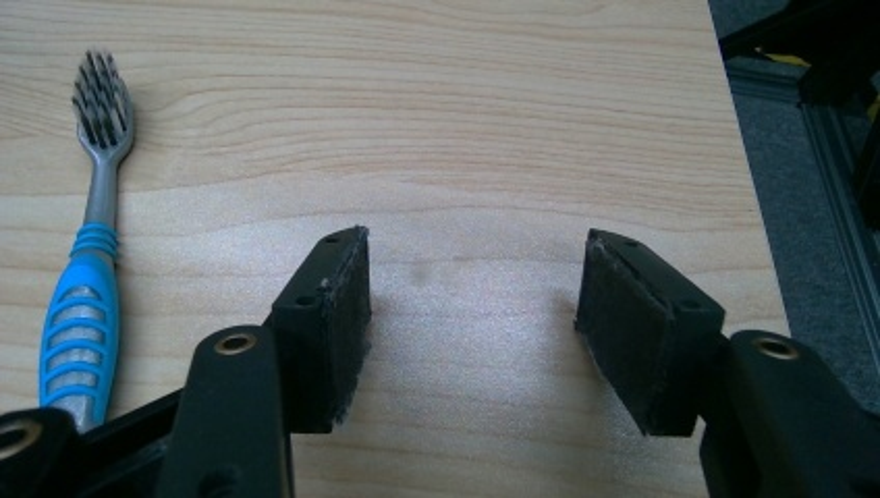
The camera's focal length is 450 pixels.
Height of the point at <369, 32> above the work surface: 0 inches
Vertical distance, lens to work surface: 4 inches
